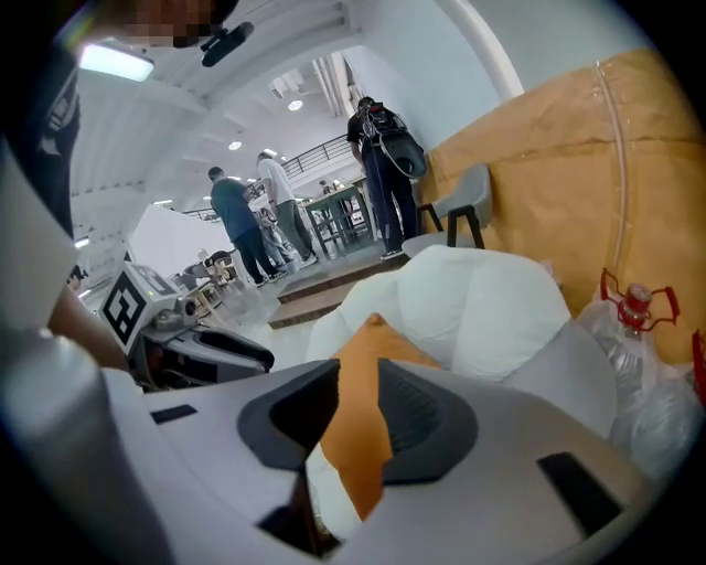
> Is the cushion located at (374, 342) nearer the camera than the point at (355, 310), or is it the reverse? Tell me briefly.
the cushion located at (374, 342)
> What depth would a depth sensor at the camera report for the point at (323, 329), in inches? Tell me briefly.
Looks like 23.8 inches.
> What distance separates the point at (254, 231) from the camera, in inches? Tell me briefly.
75.9 inches or so.
> Is the point at (301, 361) less than 80 inches out from the lens? Reply YES or NO.
YES.
> Now determine: the point at (426, 163) or the point at (446, 301), which is farther from the camera? Tell me briefly.
The point at (426, 163) sits farther back.
> depth from camera for the point at (244, 317)
[inches] Tell me briefly.
About 85.2 inches from the camera.
